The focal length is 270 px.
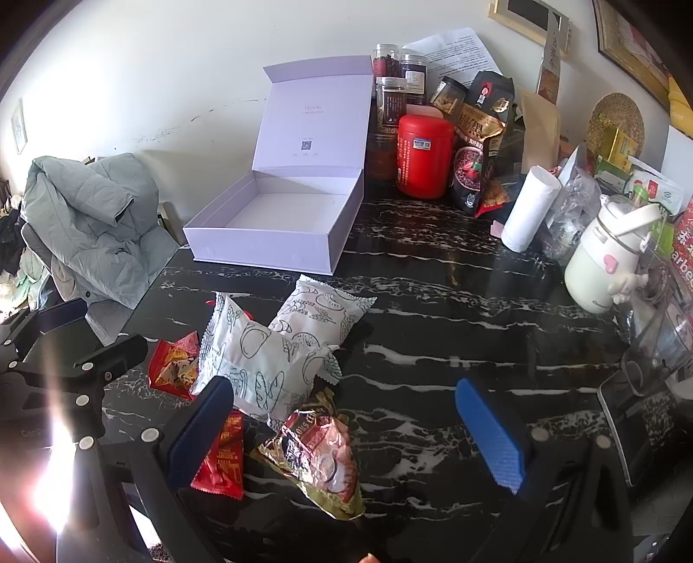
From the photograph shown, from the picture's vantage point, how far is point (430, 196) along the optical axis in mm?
458

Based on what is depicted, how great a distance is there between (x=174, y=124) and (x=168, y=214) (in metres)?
0.370

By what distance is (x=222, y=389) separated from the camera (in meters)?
0.097

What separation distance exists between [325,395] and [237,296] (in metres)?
0.177

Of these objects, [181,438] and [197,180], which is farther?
[197,180]

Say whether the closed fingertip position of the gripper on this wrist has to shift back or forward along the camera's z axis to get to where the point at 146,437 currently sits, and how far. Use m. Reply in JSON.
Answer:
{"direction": "back", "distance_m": 0.070}

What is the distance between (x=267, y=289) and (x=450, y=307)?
216 mm

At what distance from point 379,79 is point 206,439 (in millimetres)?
563

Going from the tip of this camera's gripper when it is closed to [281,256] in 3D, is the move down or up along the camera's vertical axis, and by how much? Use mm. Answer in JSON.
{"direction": "up", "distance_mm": 91}

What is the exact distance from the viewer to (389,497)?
0.522 feet

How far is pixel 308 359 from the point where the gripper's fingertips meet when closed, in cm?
5.9

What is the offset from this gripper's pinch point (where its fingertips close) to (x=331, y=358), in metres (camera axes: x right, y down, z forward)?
(-0.011, 0.011, 0.084)

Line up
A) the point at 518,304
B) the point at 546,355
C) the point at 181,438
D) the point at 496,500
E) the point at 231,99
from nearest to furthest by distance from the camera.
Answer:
the point at 181,438, the point at 496,500, the point at 546,355, the point at 518,304, the point at 231,99

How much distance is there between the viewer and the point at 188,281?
0.334m

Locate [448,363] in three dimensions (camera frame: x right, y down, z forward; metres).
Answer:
(0.100, 0.061, 0.237)

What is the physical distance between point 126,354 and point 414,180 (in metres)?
0.483

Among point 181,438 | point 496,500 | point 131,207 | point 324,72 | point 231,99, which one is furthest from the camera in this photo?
point 131,207

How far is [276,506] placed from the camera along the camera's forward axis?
6.08 inches

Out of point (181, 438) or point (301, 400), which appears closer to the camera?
point (181, 438)

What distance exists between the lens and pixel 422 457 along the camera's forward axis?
0.589ft

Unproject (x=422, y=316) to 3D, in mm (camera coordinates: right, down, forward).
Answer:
(84, 18, 278)

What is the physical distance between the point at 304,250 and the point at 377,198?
23.5 cm

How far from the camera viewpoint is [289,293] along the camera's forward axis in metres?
0.309

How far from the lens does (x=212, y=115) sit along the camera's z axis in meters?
0.562

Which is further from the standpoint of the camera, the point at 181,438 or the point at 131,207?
the point at 131,207

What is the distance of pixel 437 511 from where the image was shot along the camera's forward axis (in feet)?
0.480

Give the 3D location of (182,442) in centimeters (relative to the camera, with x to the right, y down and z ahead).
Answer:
(-5.0, 4.4, 6.3)
